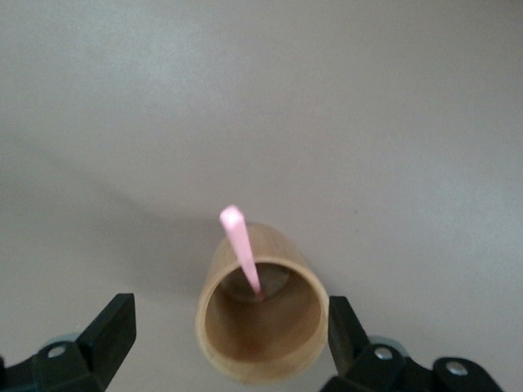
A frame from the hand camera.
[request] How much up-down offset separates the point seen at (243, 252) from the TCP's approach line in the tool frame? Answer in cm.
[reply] 2.3 up
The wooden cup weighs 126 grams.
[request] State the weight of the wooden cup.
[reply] 126 grams
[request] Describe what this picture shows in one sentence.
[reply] A wooden cup with a pink stick-like object in it sits on a pale surface between two black gripper fingers.
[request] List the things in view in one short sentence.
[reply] There is a wooden cup, a pink stick-like object, two black gripper fingers and a pale surface.
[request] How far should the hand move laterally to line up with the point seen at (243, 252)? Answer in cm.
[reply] 0.4 right
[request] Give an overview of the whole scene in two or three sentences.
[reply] A camera looks down at a plain, pale grey surface. Near the bottom, an open light-brown wooden cup holds a slim pink object that sticks out past the rim. Black gripper fingers with visible screws reach in from the lower left and lower right, and a soft shadow falls to the left of the cup.
